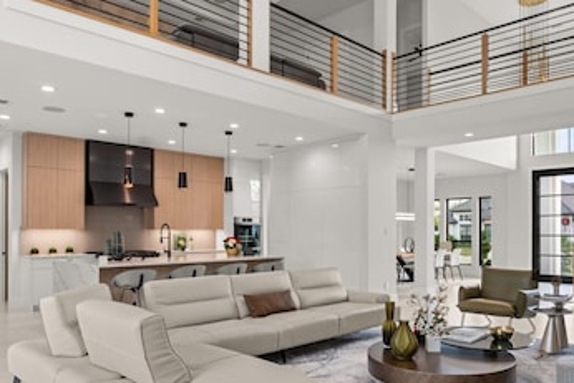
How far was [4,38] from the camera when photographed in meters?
4.62

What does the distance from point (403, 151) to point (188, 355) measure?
7.24 m

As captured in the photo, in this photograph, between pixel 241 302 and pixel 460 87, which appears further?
pixel 460 87

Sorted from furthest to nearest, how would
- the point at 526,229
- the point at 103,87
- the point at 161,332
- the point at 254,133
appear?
1. the point at 526,229
2. the point at 254,133
3. the point at 103,87
4. the point at 161,332

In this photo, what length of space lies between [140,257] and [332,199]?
11.3ft

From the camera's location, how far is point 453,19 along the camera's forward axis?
10.1 metres

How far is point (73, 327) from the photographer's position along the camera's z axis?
3471 mm

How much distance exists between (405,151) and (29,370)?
7803 millimetres

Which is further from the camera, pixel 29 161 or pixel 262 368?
pixel 29 161

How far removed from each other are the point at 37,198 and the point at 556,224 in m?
11.6

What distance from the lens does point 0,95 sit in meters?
6.48

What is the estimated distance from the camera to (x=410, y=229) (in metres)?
15.5

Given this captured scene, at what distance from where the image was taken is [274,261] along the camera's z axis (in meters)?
8.99

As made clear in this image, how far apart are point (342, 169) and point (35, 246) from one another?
5.53 metres

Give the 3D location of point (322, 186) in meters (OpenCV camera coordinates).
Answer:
(0.68, -0.07, 9.09)

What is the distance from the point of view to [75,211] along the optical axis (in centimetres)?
918

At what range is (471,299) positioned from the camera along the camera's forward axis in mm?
6064

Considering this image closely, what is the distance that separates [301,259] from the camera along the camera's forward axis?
9300mm

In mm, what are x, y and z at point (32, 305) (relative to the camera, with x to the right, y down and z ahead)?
(-4220, 1936, 8281)

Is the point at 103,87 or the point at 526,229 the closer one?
the point at 103,87

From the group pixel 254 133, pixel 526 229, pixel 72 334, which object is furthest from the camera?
pixel 526 229

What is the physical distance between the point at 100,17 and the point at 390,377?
4.40 metres

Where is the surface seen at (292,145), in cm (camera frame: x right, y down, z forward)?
(14, -87, 960)
